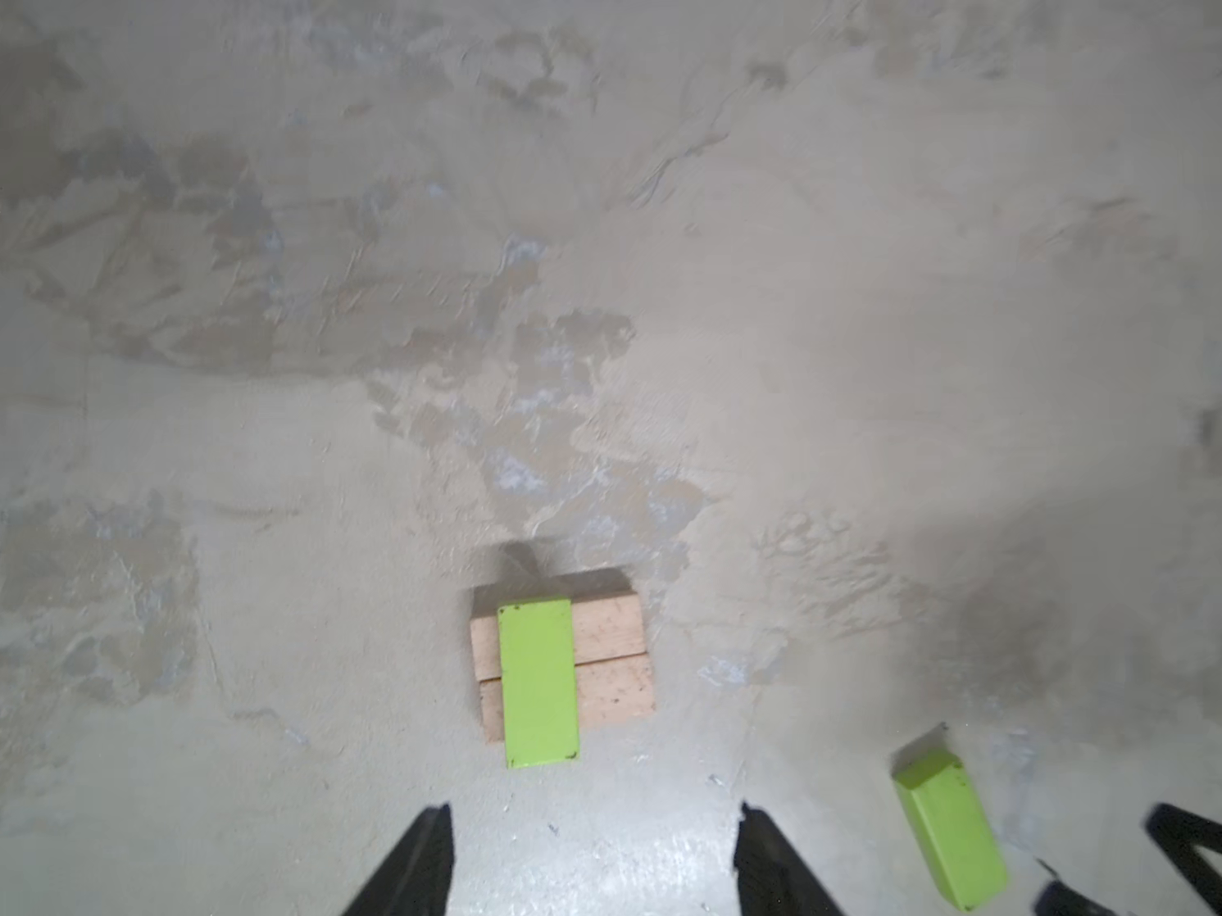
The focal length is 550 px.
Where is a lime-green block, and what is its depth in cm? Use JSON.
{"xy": [934, 786], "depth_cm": 26.1}
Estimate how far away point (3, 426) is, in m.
0.23
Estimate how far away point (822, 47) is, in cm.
29.7
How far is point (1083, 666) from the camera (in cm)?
29.5
